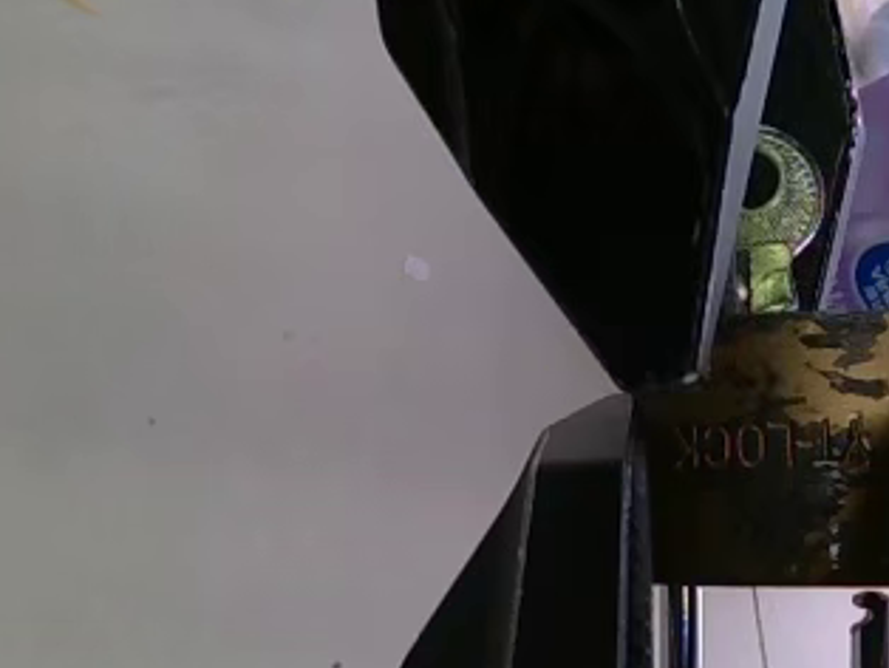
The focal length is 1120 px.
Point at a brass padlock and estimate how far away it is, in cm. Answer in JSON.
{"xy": [785, 488], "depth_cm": 9.5}
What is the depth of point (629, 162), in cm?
8.6
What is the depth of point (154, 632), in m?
0.18
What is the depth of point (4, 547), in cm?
16.7
